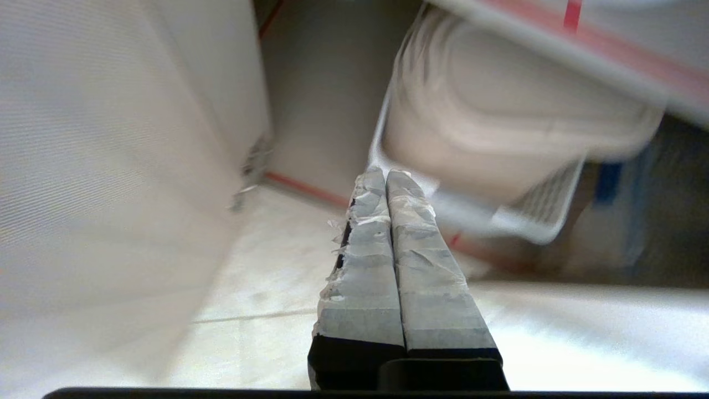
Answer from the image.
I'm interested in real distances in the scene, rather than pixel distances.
> What is the direct line distance between point 677,178 and point 123,379?
~72.1 centimetres.
> As seen in the photo, which lies farther from the camera: point 123,379 or point 677,178?
Point 677,178.
> For this image, determine the depth of point 563,43.
~23.4 centimetres.
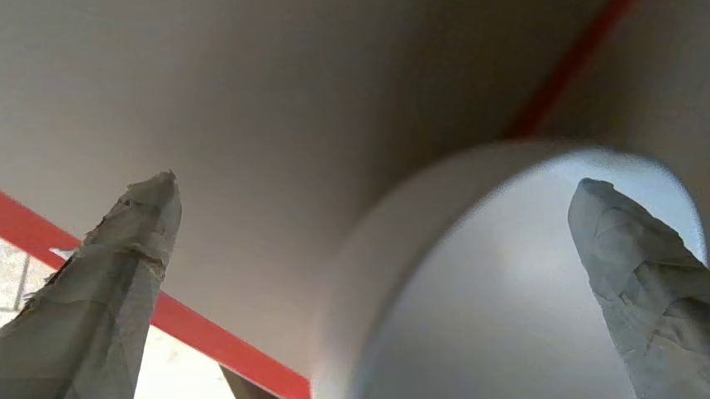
> What is the direct line distance between point 521,37 and point 646,126?
~8.3 centimetres.
> As seen in the photo, which lies farther from the camera: point 364,39 or point 646,126?
Point 646,126.
> For this image, determine the depth of point 207,74.
~14.5 centimetres.
